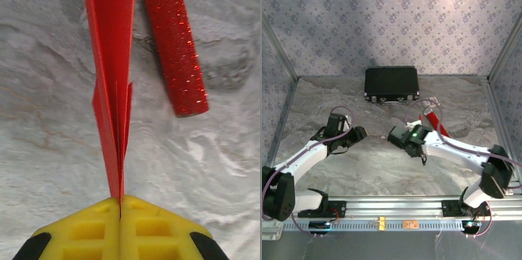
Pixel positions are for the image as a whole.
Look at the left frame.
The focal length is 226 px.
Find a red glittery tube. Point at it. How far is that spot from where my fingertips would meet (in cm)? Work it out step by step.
Where the fingertips would meet: at (120, 208), depth ≈ 9.3 cm
Red glittery tube: at (175, 48), depth ≈ 23.8 cm
Ahead = object depth − fingertip depth = 23.8 − 9.3 = 14.5 cm
Right of the fingertips ≈ 6.0 cm
Down from the fingertips ≈ -11.4 cm
Total distance = √(ahead² + right² + down²) = √(14.5² + 6.0² + (-11.4)²) = 19.4 cm
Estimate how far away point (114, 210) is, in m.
0.08
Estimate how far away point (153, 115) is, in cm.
26.5
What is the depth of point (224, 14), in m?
0.31
